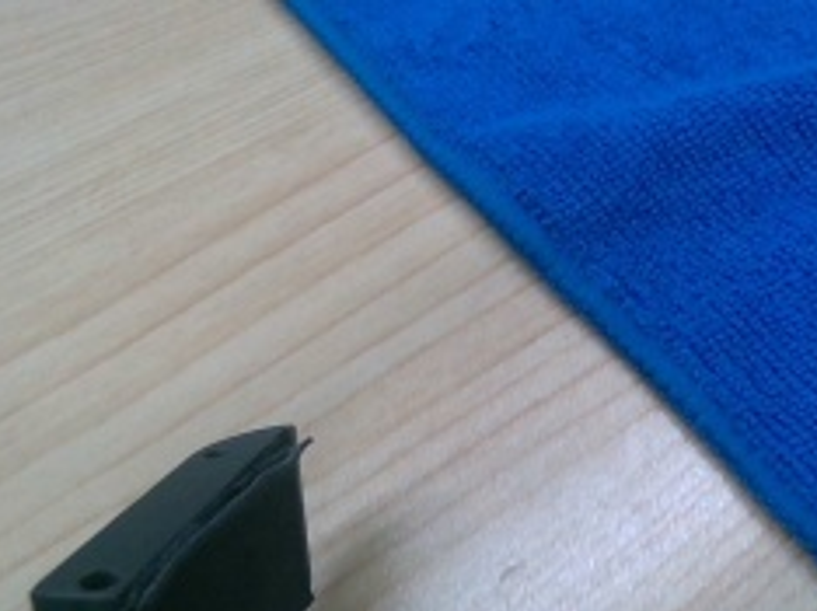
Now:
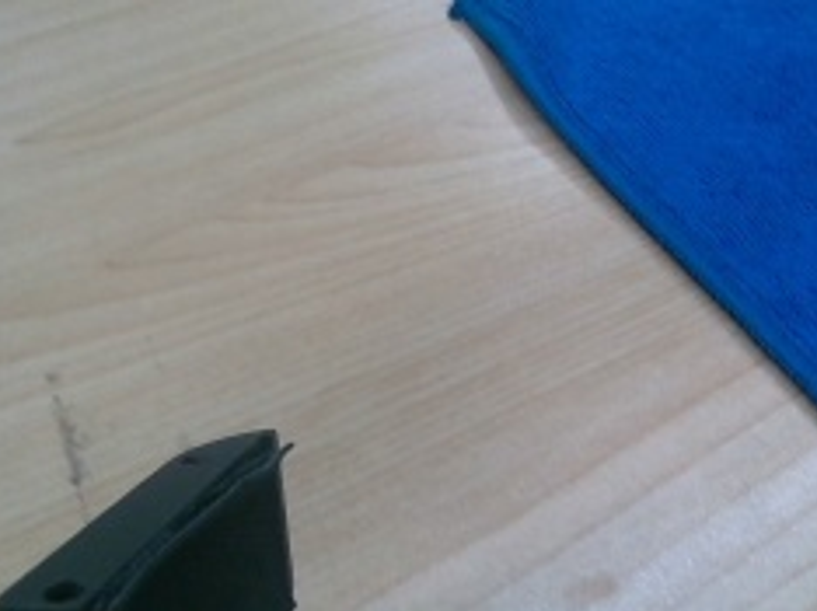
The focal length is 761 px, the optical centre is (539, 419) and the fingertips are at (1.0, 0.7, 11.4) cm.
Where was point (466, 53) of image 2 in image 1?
out of view
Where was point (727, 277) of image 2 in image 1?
[346, 32]
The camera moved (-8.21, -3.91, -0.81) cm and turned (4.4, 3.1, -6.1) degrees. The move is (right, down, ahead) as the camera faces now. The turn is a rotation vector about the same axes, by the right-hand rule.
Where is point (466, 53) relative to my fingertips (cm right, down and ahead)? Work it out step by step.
Match in image 1: out of view, so can't triangulate
Estimated depth: about 21.6 cm
Right of the camera = (x - centre x) * depth / focal length = (466 - 539) * 21.6 / 761 = -2.1 cm
Down from the camera = (y - centre y) * depth / focal length = (53 - 419) * 21.6 / 761 = -10.4 cm
Offset = (right, down, depth) - fingertips = (-2.1, -10.4, 21.6) - (1.0, 0.7, 11.4) = (-3.1, -11.1, 10.2) cm
Between the fingers? no
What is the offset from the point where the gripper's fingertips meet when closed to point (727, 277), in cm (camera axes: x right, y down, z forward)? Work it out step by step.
Match in image 1: (346, 32)
Lens distortion: small
Corrected for the turn = (346, 32) rotated by (-4.4, -3.1, 6.1) degrees = (348, 78)
Disparity in x = 348 - 727 = -379 px
Pixels from centre = 348 - 539 = -191 px
Depth = (focal length * move right - pixels from centre * move ahead) / disparity = (761 * (-8.21) - (-191) * (-0.81)) / (-379) = (-6247.81 - 154.71) / (-379) = -6402.52 / (-379) = 16.9 cm
Right of the camera = (x - centre x) * depth / focal length = (727 - 539) * 16.9 / 761 = 4.2 cm
Down from the camera = (y - centre y) * depth / focal length = (277 - 419) * 16.9 / 761 = -3.2 cm
Offset = (right, down, depth) - fingertips = (4.2, -3.2, 16.9) - (1.0, 0.7, 11.4) = (3.2, -3.9, 5.5) cm
Between the fingers? no
